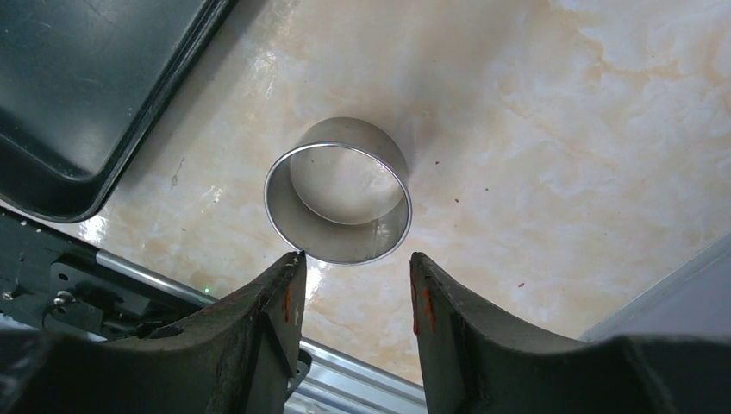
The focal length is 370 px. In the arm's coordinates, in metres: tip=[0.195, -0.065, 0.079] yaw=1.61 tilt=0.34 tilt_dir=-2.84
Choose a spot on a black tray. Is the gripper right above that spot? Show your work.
Black tray: at (100, 55)
Going straight down, the gripper lands at: (369, 182)
Offset right in the image: about -0.138 m
Offset up in the image: about 0.063 m
Image right, in the arm's axes = (cos(yaw), sin(yaw)) = (cos(1.61), sin(1.61)) = (-0.039, 0.999)
Image up, in the arm's axes = (-sin(yaw), cos(yaw)) = (-0.999, -0.039)
Move = offset right * image right + offset up * image up = -0.138 * (-0.039, 0.999) + 0.063 * (-0.999, -0.039) = (-0.058, -0.140) m
Target = tip + move = (0.195, -0.065) + (-0.058, -0.140) = (0.137, -0.205) m
Length of the move = sqrt((-0.058)^2 + (-0.140)^2) = 0.152 m
Lined up (within 0.02 m)? 0.152 >= 0.02, so no
